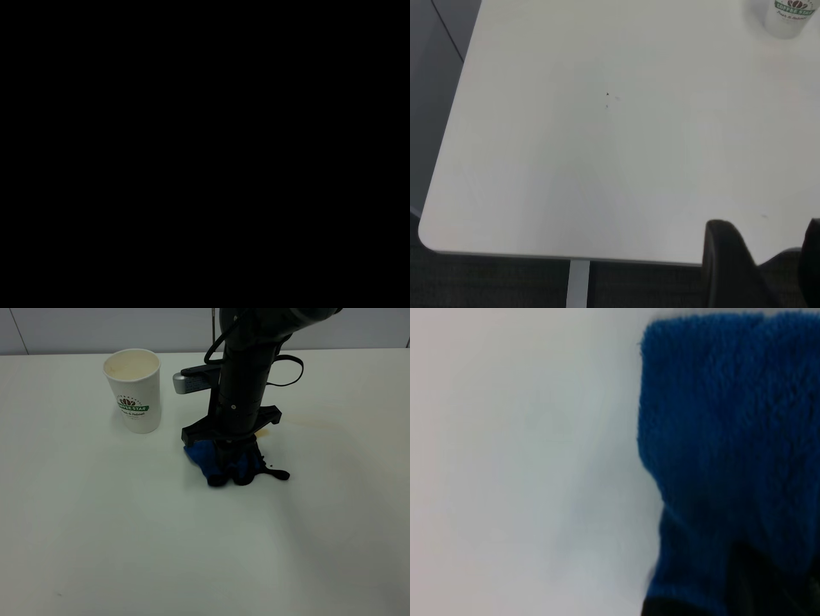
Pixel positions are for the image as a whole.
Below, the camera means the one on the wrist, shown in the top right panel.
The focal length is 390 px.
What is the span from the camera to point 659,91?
0.57m

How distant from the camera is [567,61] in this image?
23.40 inches

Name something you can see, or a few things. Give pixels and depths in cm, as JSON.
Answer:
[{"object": "cup", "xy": [792, 14], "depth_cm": 56.4}]

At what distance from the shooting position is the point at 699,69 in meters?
0.59

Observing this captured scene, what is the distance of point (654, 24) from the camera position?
627 millimetres

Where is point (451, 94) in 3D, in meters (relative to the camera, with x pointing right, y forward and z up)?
(-0.464, 1.094, 0.177)

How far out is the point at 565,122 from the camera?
0.55 metres

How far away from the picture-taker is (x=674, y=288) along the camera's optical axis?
1255 millimetres

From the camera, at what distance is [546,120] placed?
0.55 m

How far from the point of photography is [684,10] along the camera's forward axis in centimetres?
63.9

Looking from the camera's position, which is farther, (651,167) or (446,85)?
(446,85)

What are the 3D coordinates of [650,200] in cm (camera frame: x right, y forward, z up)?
(3.9, 49.6, -5.2)

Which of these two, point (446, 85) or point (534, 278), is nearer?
point (446, 85)

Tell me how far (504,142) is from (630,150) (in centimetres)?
17.2

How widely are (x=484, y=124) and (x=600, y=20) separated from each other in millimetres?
250

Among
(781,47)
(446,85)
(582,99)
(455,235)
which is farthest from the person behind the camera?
(446,85)

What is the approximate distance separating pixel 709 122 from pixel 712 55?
120mm

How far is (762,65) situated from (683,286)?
86.3 cm
